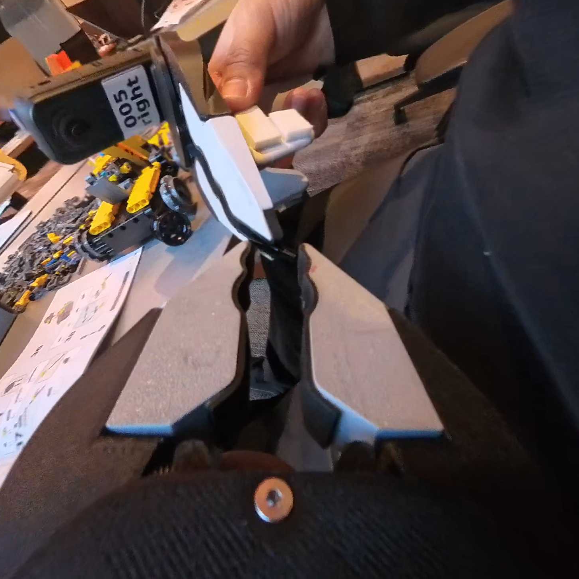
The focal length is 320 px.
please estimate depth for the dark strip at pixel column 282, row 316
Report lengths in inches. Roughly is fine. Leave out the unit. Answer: 12
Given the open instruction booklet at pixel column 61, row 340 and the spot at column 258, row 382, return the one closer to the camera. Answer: open instruction booklet at pixel column 61, row 340
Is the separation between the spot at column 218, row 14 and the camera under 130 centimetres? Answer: yes
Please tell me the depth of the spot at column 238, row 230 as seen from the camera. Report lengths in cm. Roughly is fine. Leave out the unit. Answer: 16
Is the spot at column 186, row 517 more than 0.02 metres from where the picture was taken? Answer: yes
